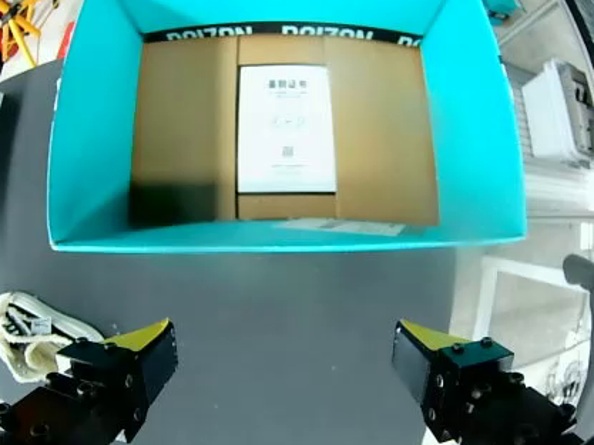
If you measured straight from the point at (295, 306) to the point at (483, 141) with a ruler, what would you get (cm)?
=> The distance is about 28.2 centimetres.
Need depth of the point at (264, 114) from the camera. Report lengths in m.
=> Roughly 0.347 metres.
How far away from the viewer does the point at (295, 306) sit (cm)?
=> I'd estimate 35.2 centimetres.
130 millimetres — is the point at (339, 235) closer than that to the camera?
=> no
